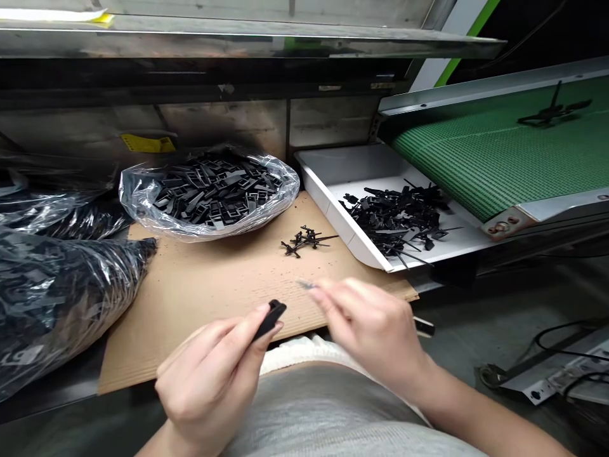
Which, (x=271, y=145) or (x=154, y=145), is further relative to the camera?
(x=271, y=145)

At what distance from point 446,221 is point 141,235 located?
0.779 m

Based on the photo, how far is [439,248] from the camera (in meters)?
0.452

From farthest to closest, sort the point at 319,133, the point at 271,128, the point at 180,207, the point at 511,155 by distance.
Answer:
the point at 319,133 > the point at 271,128 > the point at 511,155 > the point at 180,207

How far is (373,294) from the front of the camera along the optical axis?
168 mm

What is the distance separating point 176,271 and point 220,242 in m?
0.118

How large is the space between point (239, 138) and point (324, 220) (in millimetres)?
345

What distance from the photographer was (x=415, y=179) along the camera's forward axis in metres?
0.699

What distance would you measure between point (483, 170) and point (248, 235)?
19.03 inches

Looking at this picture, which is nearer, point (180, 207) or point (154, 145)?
point (180, 207)

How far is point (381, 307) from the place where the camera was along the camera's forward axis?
15.5cm

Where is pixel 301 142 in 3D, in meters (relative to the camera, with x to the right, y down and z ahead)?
(-0.010, -0.311, 0.547)

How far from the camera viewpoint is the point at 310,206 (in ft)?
1.853

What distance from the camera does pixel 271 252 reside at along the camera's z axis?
1.467 ft

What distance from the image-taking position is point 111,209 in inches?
17.37

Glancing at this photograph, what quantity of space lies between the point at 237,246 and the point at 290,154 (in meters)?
0.367

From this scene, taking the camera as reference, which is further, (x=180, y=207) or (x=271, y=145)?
(x=271, y=145)

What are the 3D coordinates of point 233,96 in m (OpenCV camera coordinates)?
(-0.142, -0.348, 0.389)

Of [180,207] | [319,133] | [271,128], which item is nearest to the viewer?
[180,207]

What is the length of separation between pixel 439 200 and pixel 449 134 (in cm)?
21.8

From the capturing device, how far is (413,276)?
44.3 centimetres

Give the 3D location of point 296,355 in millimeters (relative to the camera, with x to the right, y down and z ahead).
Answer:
(-13, 243, 291)

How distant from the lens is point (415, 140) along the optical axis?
45.6 centimetres
